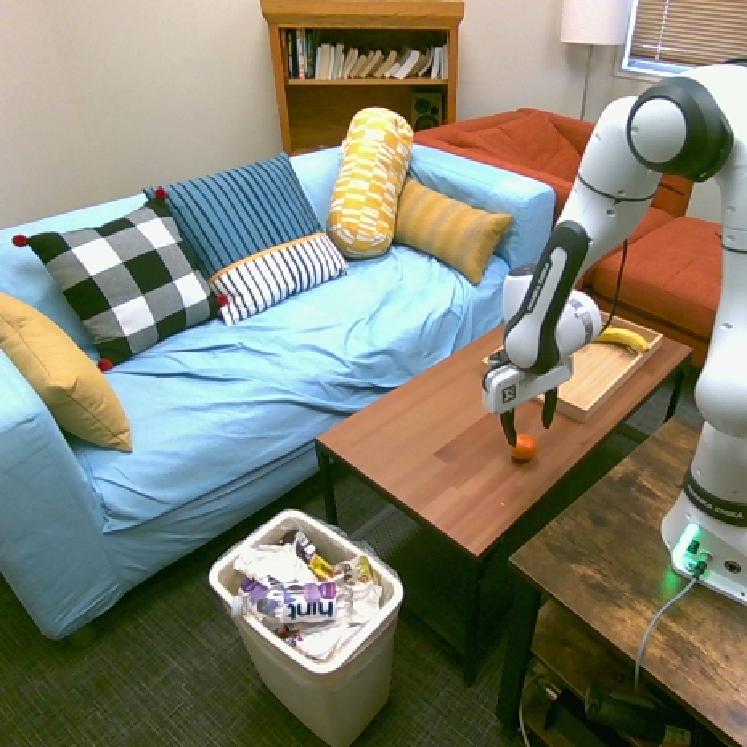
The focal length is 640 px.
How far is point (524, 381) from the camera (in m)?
1.166
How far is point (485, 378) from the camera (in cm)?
112.3
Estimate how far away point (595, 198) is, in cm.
86.5
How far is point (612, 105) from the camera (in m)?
0.824
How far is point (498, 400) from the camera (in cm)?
114.1
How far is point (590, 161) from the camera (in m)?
0.845
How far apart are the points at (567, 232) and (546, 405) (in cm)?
44.6
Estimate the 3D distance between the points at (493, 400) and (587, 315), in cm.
22.8
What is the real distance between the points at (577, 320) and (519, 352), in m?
0.111
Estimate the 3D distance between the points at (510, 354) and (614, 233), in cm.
24.4
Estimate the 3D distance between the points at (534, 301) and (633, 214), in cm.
18.4
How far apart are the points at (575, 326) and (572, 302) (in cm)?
4.7
